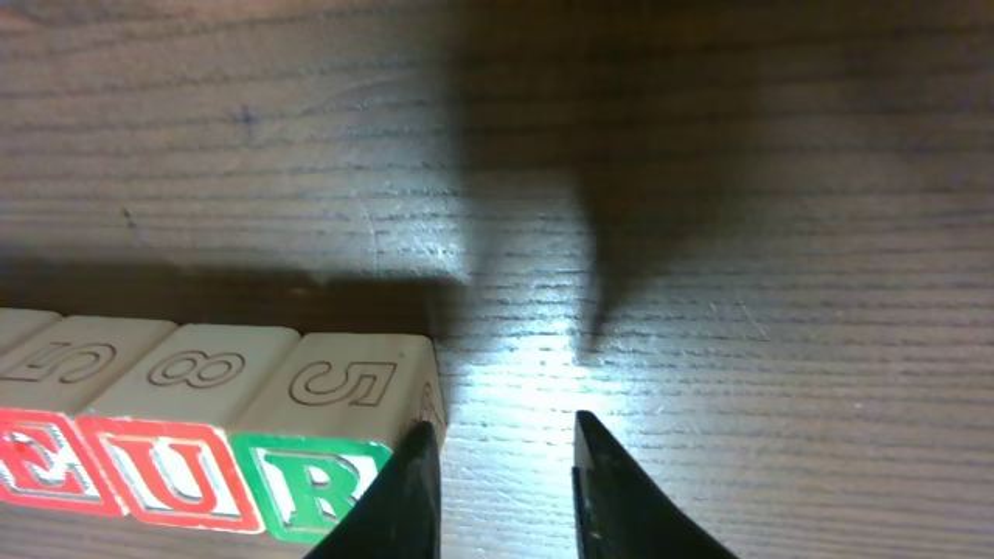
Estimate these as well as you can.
Question: Horizontal and vertical move so the jaws point at the cube at 344,401 (m)? Roughly is fine. Digits only. Positive means right and up.
Answer: [-0.03, 0.01]

